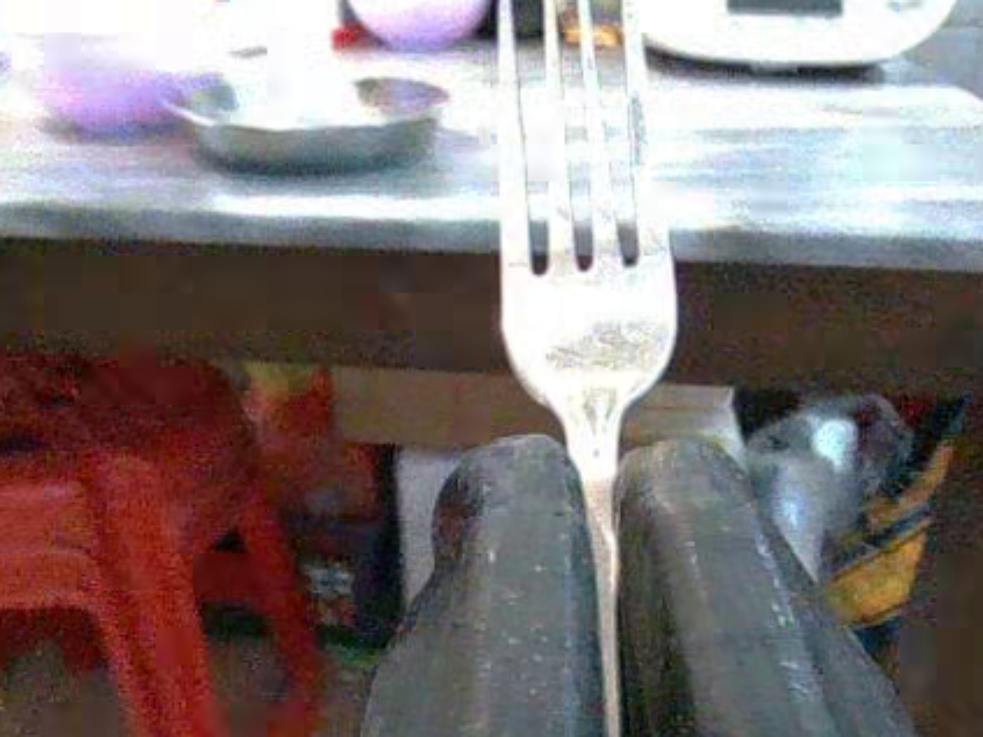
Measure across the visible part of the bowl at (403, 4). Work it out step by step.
Real size ≈ 12.8 cm
Edges: (349, 4), (489, 4)
Size in pixels = 489 - 349 = 140 px
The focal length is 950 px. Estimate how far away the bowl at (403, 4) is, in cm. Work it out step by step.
Distance from the camera = focal length * real size / size in pixels = 950 * 12.8 / 140 = 86.9 cm
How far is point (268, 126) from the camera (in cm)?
46.2
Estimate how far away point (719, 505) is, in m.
0.080
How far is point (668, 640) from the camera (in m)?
0.067
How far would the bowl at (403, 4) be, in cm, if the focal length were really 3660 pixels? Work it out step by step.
Distance from the camera = focal length * real size / size in pixels = 3660 * 12.8 / 140 = 334.6 cm
